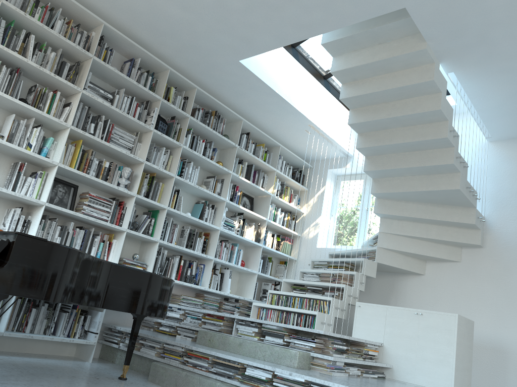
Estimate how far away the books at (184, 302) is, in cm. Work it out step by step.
Endpoints: (170, 298), (202, 304)
Physical span ≈ 37.5 cm
Apparent span = √((202 − 170)² + (304 − 298)²) = 33 px
Focal length ≈ 450 px
Depth = focal length × physical span ÷ apparent span = 450 × 37.5 ÷ 33 = 511.4 cm
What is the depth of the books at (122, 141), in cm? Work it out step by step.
Endpoints: (110, 139), (132, 146)
Physical span ≈ 23.5 cm
Apparent span = √((132 − 110)² + (146 − 139)²) = 23 px
Depth = focal length × physical span ÷ apparent span = 450 × 23.5 ÷ 23 = 459.8 cm
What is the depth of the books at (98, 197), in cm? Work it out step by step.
Endpoints: (80, 194), (112, 200)
Physical span ≈ 32.7 cm
Apparent span = √((112 − 80)² + (200 − 194)²) = 33 px
Depth = focal length × physical span ÷ apparent span = 450 × 32.7 ÷ 33 = 445.9 cm
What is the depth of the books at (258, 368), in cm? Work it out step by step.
Endpoints: (245, 365), (273, 373)
Physical span ≈ 21.1 cm
Apparent span = √((273 − 245)² + (373 − 365)²) = 29 px
Depth = focal length × physical span ÷ apparent span = 450 × 21.1 ÷ 29 = 327.4 cm
